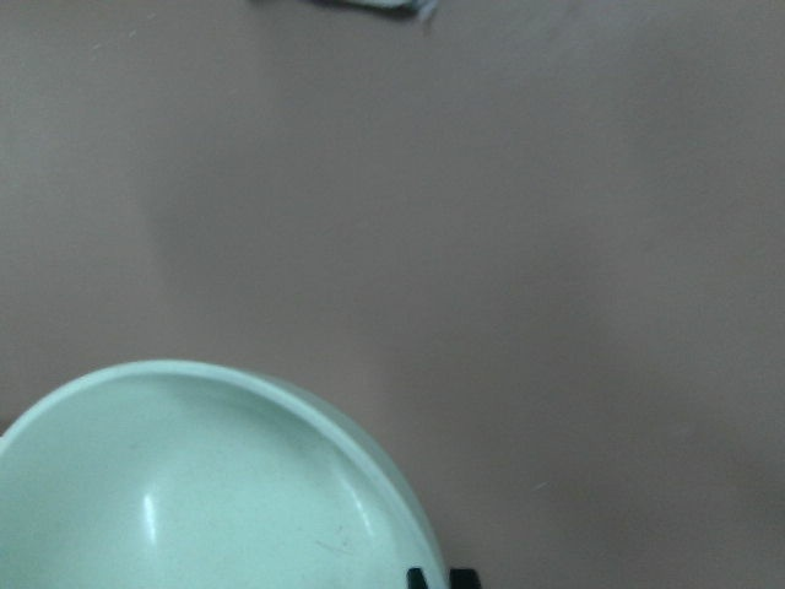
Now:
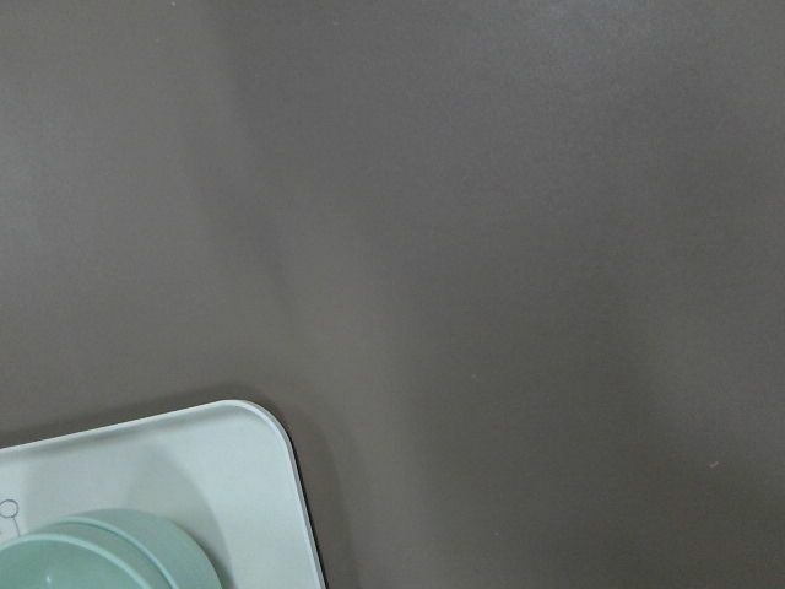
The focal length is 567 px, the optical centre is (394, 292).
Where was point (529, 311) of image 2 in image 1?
[456, 318]
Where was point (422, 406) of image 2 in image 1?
[363, 399]
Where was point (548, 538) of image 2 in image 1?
[471, 513]
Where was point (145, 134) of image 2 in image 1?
[108, 144]
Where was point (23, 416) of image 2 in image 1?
[6, 401]
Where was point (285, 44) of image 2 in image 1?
[236, 65]
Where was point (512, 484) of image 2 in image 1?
[440, 467]
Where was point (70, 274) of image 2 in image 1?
[44, 272]
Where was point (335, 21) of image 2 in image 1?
[282, 45]
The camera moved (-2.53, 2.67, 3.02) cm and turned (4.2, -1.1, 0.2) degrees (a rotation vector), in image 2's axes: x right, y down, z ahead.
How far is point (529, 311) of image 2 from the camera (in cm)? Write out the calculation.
Same point in image 1: (456, 318)
Lens distortion: small
Corrected for the turn = (456, 318) rotated by (-4.2, 1.1, -0.2) degrees = (468, 360)
Shift in x = 468 − 529 = -61 px
Pixels from centre = 468 − 394 = 74 px
Depth = (focal length × move right − pixels from centre × move ahead) ÷ shift = (567 × (-2.53) − 74 × 3.02) ÷ (-61) = (-1434.51 − 223.48) ÷ (-61) = -1657.99 ÷ (-61) = 27.2 cm
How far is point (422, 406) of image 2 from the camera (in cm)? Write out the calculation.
Same point in image 1: (363, 399)
Lens distortion: small
Corrected for the turn = (363, 399) rotated by (-4.2, 1.1, -0.2) degrees = (374, 443)
Shift in x = 374 − 422 = -48 px
Pixels from centre = 374 − 394 = -20 px
Depth = (focal length × move right − pixels from centre × move ahead) ÷ shift = (567 × (-2.53) − (-20) × 3.02) ÷ (-48) = (-1434.51 − (-60.4)) ÷ (-48) = -1374.11 ÷ (-48) = 28.6 cm
